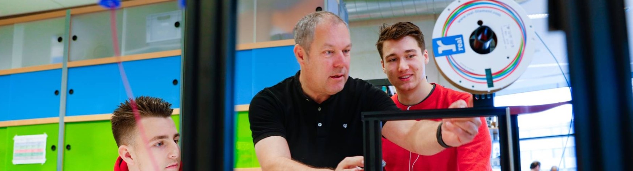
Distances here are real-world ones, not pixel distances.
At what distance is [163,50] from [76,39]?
61cm

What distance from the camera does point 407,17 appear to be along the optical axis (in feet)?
9.39

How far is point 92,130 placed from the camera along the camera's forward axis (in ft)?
7.79

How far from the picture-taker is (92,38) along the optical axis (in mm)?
2506

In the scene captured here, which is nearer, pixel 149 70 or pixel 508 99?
pixel 508 99

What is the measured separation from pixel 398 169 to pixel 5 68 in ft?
8.15

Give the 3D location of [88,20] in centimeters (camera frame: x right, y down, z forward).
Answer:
(-115, -33, 254)

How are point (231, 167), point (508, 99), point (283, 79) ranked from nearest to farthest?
point (231, 167) < point (283, 79) < point (508, 99)

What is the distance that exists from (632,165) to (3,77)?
2.97m

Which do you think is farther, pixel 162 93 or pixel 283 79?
pixel 162 93

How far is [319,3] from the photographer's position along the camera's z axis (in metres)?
1.46

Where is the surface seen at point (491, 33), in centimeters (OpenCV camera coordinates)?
(23, -7, 64)

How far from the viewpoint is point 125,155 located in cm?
124

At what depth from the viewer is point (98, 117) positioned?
236 centimetres

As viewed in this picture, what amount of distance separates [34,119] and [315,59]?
218 centimetres

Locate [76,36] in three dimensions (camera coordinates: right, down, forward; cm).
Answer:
(-122, -25, 254)

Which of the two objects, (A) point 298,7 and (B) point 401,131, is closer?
(B) point 401,131

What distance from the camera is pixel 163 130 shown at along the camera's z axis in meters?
1.14

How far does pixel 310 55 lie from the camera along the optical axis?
0.90 metres

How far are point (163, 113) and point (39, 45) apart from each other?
1.84 m

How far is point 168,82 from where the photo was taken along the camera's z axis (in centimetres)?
221

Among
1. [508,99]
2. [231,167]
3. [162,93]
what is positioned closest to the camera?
[231,167]

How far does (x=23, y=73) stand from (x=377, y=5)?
1961 mm
